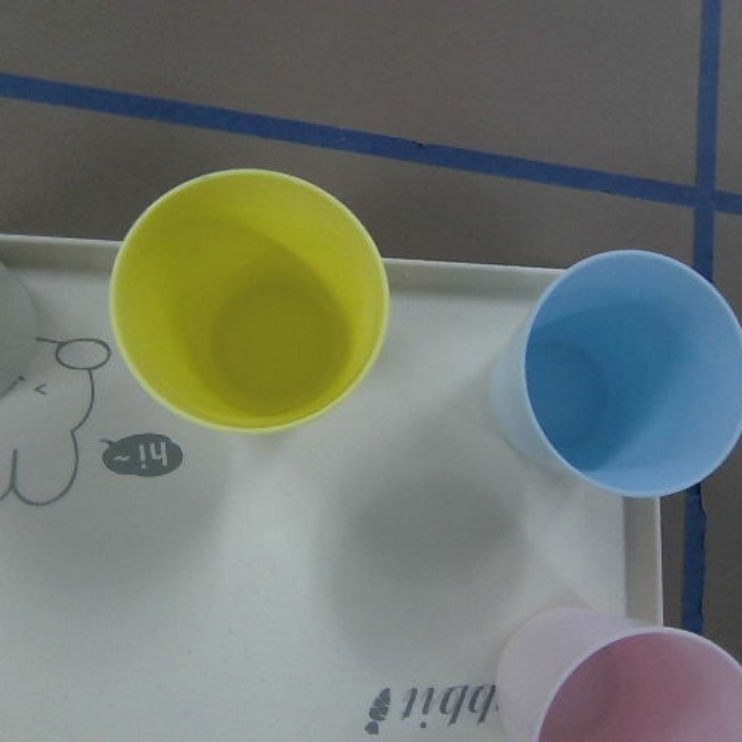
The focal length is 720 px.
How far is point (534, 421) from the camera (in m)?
0.22
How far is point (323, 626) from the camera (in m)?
0.28
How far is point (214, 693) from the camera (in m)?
0.27
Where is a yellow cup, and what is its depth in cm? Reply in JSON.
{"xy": [251, 292], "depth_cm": 27.9}
